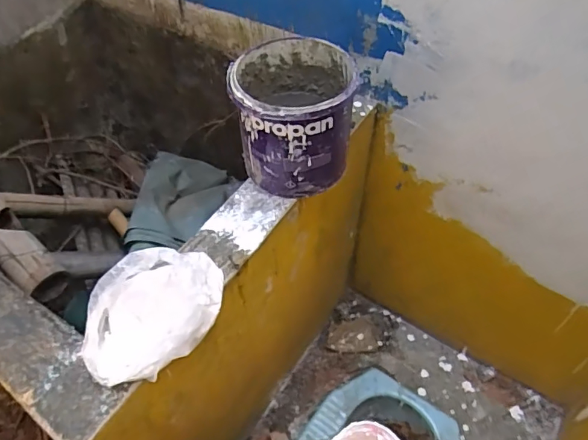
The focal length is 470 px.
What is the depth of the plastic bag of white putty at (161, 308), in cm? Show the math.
Endpoints: (86, 315), (218, 315)
True size ≈ 16.7 cm
Size in pixels = 218 − 86 = 132 px
Distance from the camera = focal length × true size / size in pixels = 470 × 16.7 / 132 = 59.5 cm
